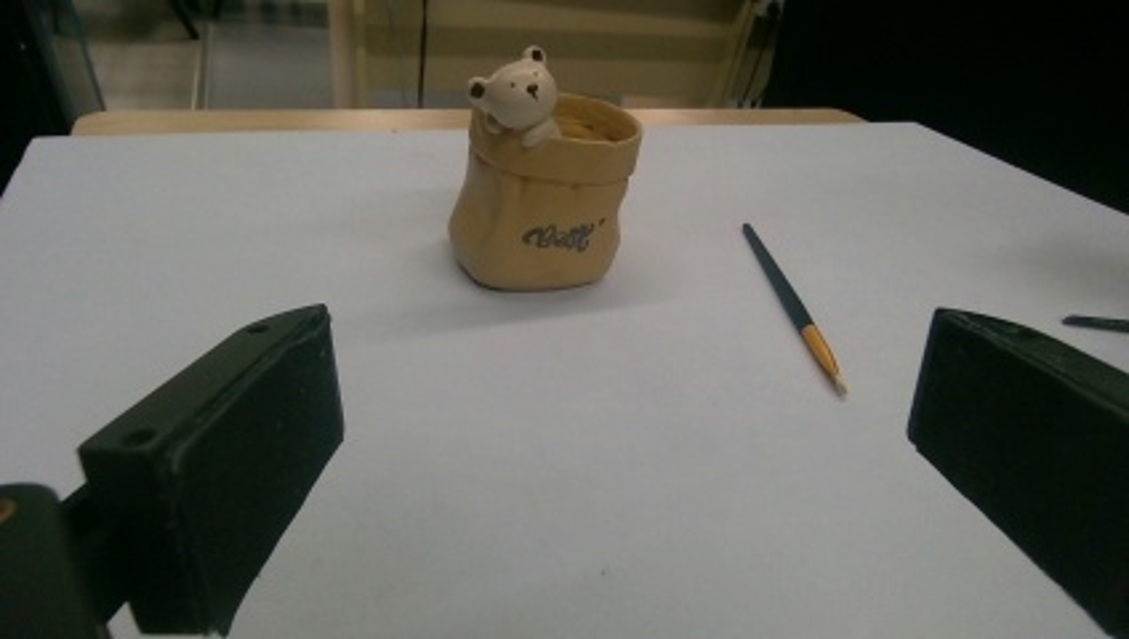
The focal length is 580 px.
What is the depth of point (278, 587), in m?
0.155
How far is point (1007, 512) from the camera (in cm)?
7.7
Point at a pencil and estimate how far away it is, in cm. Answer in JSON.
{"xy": [794, 307], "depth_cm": 29.9}
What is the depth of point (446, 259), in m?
0.294
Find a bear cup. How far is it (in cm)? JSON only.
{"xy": [533, 219], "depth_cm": 25.3}
